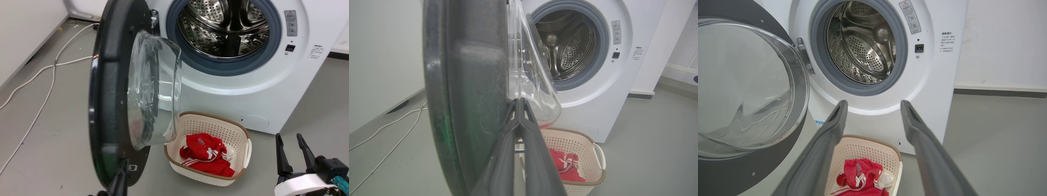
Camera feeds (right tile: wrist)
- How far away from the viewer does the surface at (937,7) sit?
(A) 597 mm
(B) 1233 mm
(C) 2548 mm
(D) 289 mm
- (D)
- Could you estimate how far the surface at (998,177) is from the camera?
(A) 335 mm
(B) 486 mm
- (B)
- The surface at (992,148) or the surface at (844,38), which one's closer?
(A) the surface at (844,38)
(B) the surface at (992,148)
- (B)
